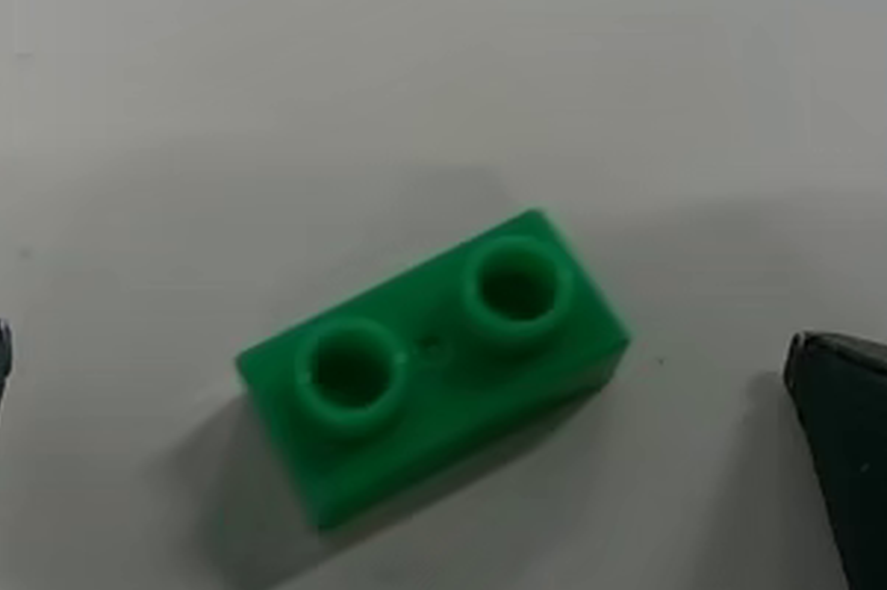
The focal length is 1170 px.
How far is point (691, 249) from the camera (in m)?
0.11
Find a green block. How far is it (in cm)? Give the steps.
Pixel: (393, 384)
Edge pixels: (278, 445), (594, 287)
Apparent span = sqrt((594 - 278)^2 + (445 - 287)^2) = 353 px
Actual span: about 2.9 cm
Distance = focal length * actual span / apparent span = 1170 * 2.9 / 353 = 9.6 cm
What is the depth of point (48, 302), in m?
0.11
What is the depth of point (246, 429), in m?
0.11
